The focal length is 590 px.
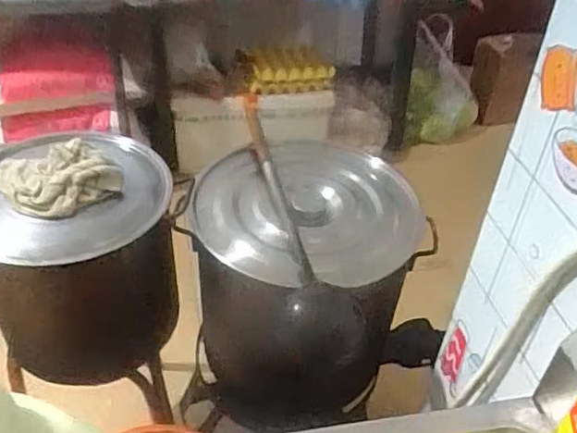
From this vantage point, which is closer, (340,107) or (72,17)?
(72,17)

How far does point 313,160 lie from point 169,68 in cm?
108.6

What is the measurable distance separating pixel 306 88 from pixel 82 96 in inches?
30.62

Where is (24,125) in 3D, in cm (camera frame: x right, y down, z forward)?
(-80.2, -27.7, 181.5)

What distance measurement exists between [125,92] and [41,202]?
4.189ft

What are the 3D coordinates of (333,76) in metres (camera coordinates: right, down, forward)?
(0.161, -0.502, 2.113)

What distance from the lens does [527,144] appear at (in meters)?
0.66

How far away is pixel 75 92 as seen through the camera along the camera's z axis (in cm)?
180.7

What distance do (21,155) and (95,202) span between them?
0.19 meters

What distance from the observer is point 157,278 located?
846 millimetres

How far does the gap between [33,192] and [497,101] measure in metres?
1.94

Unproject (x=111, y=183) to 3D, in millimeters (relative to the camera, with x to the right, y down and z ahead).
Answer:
(-271, -50, 911)

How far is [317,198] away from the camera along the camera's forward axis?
1.08m

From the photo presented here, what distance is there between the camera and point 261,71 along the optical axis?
81.71 inches

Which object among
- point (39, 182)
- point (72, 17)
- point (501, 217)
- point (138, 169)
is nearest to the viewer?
point (501, 217)

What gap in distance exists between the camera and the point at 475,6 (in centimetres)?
190.7

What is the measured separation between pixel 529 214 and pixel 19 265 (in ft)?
2.24

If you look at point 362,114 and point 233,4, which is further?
point 362,114

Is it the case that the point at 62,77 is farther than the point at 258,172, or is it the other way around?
the point at 62,77

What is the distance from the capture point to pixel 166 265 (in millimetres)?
867

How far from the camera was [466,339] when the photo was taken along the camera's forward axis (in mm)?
873

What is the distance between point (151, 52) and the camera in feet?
6.50

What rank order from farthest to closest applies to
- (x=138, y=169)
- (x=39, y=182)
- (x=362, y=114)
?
(x=362, y=114), (x=138, y=169), (x=39, y=182)
